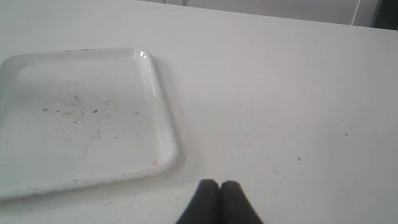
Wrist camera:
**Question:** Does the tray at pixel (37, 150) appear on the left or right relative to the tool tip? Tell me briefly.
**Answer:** The tray at pixel (37, 150) is positioned to the gripper's left.

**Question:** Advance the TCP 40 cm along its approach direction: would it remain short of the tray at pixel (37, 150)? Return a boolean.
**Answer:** False

